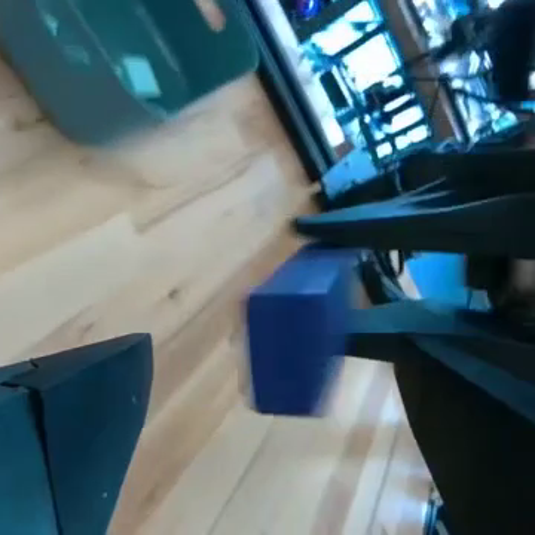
To hide the teal bin at 98,60, which half of the photo should you cover, the right or left?
Options: left | right
left
Would the test x > width / 2 evaluate to true for the teal bin at 98,60?
Options: yes | no
no
